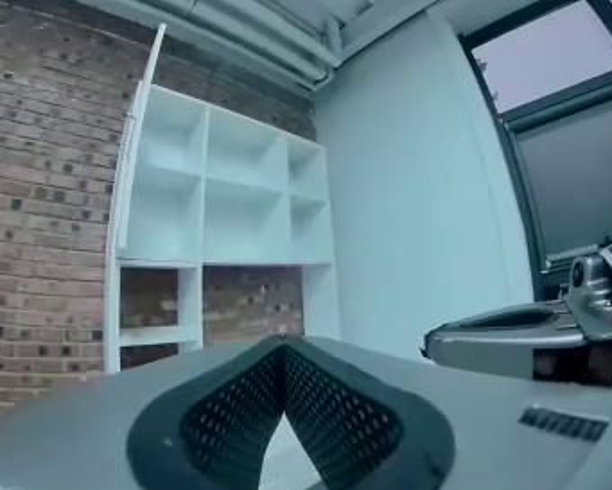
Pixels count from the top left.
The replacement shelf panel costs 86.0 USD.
1. Which of the two, the surface at <279, 246> or the spot at pixel <130, 151>, is further from the camera?
surface at <279, 246>
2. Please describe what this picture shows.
The picture shows a room with a pale shelving unit against a brick wall, a plain pale wall beside it, a window on the right, and grey robotic equipment in the foreground.
3. Need the closer of the surface at <352, 191> and the surface at <413, 329> to the camera.
surface at <413, 329>
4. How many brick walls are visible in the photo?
There is one brick wall visible.
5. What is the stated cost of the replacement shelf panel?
86.0 USD
6. how far apart the spot at pixel <130, 151> and the surface at <428, 187>
I need it in metres. Digits only.
1.3
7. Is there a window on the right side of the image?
Yes, there is.
